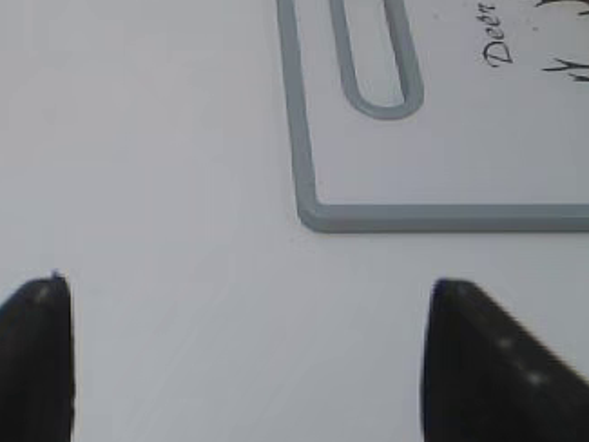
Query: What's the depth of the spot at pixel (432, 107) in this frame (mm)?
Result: 435 millimeters
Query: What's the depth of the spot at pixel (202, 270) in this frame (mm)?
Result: 378 millimeters
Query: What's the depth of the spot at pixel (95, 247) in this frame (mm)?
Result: 378 millimeters
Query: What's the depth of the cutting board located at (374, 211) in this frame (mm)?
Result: 398 millimeters
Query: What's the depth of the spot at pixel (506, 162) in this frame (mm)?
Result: 421 millimeters
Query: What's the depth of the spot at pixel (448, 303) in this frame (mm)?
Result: 114 millimeters
